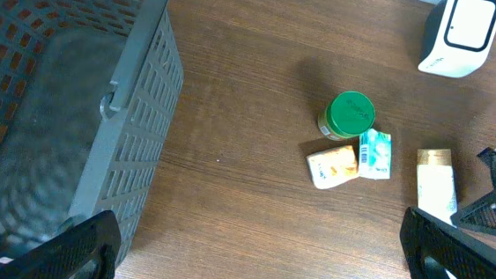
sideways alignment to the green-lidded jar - 123mm right.
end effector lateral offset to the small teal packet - 177mm right.
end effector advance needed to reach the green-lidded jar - 311mm.
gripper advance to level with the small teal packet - 307mm.
